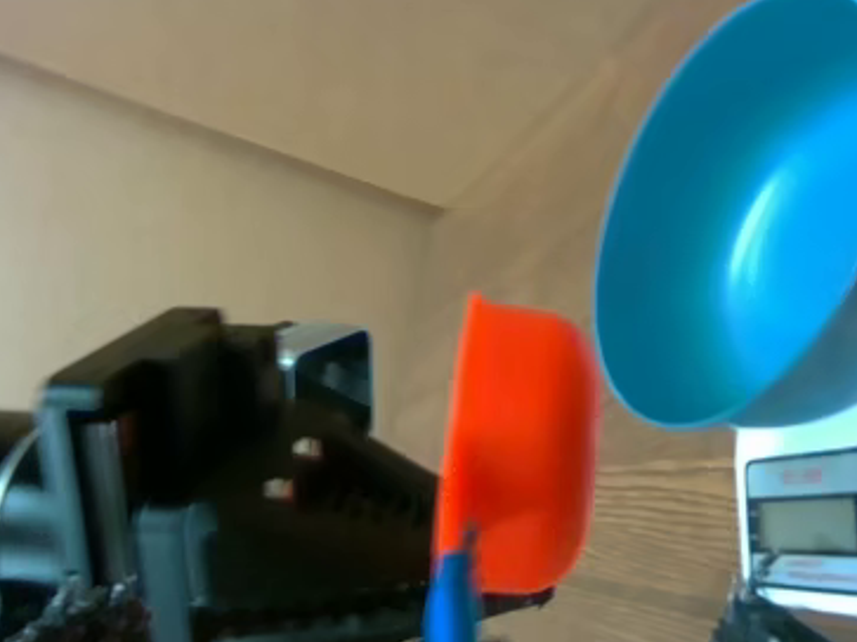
Question: depth check: the orange-red scoop vs the blue bowl, which is farther
Answer: The blue bowl.

Question: Okay, and how long is the orange-red scoop?
Answer: 54 millimeters.

